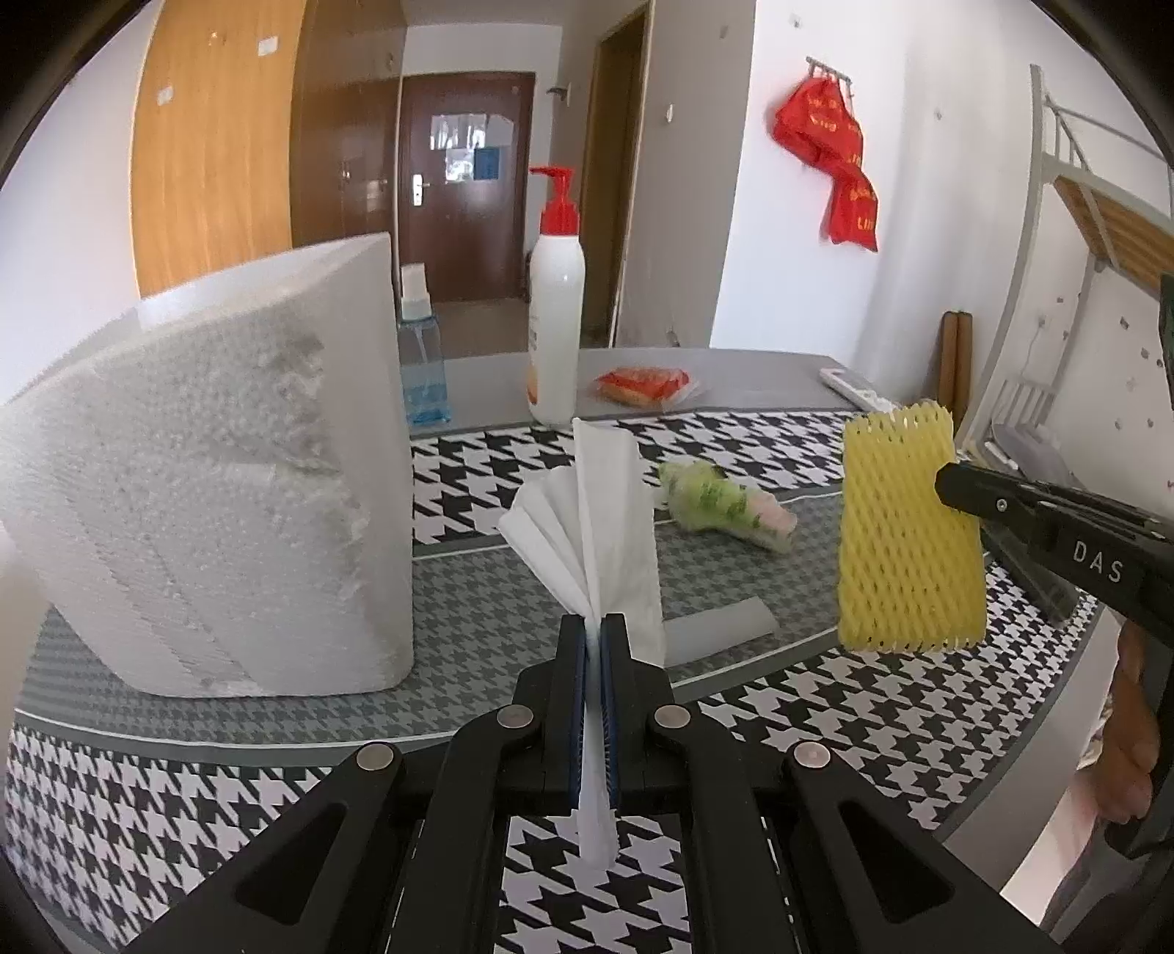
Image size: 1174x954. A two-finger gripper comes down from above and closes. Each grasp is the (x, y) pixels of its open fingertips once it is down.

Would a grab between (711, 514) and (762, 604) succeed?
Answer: No

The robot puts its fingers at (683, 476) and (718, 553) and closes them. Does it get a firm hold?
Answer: Yes

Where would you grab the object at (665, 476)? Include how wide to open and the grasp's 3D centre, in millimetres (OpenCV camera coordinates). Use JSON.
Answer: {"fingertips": [[652, 476], [699, 546]], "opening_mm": 67, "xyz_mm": [51, -1, 272]}

